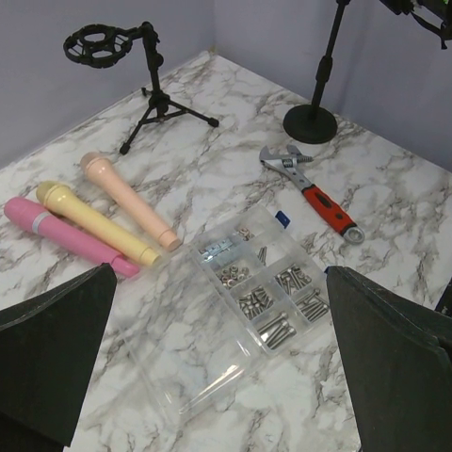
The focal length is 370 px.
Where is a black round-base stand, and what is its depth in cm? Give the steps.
Pixel: (318, 131)
Opposite edges: (283, 124), (336, 124)
Span in pixels = 336 - 283 = 53 px
Real span ≈ 10.8 cm
Depth = focal length * real span / span in pixels = 370 * 10.8 / 53 = 75.4 cm
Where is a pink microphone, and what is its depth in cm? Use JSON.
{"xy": [27, 214], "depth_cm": 55.1}
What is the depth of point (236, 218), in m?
0.606
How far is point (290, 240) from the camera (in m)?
0.555
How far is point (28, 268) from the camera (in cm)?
54.0
